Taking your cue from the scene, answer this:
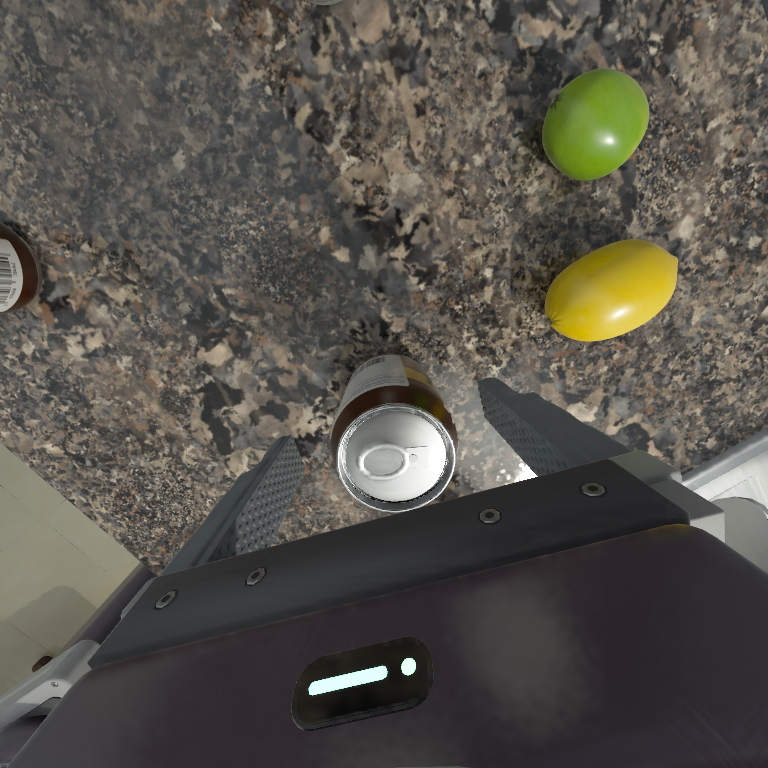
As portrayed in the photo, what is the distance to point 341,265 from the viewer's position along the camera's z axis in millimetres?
230

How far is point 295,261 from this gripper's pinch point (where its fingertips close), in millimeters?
140

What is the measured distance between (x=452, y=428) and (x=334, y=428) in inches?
2.26

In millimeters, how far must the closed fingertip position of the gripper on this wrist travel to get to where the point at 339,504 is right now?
137

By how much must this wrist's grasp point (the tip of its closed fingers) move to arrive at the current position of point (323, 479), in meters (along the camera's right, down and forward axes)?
(-0.056, 0.059, 0.092)

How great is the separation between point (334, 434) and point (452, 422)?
58 millimetres

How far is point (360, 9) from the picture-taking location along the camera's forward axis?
191 mm

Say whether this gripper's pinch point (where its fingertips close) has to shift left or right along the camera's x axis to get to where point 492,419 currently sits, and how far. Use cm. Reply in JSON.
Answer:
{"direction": "right", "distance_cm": 5.4}

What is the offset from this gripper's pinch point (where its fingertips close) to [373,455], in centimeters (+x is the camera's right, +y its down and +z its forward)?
(-0.7, 0.9, -3.7)

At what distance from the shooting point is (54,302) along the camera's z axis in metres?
0.235

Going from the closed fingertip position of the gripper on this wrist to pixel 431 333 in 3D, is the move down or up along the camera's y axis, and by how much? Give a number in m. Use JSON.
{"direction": "up", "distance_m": 0.064}

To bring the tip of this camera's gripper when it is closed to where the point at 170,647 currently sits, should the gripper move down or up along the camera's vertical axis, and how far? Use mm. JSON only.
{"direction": "down", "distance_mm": 23}

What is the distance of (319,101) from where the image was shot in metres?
0.203

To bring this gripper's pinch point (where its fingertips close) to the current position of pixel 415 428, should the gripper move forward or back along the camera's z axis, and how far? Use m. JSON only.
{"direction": "back", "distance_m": 0.041}

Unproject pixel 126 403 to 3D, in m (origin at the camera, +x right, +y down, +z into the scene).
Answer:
(-0.210, 0.016, 0.256)

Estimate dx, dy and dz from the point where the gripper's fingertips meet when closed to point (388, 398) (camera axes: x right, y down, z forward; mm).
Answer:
(0, -18, -40)

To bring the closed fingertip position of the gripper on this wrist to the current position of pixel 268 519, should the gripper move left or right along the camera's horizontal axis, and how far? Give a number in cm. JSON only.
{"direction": "left", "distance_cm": 5.2}

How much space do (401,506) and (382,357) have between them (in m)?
0.103

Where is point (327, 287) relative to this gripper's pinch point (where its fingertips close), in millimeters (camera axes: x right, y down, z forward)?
(-45, -97, 50)

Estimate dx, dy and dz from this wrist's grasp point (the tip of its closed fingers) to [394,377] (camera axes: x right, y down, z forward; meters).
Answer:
(0.003, -0.028, -0.022)
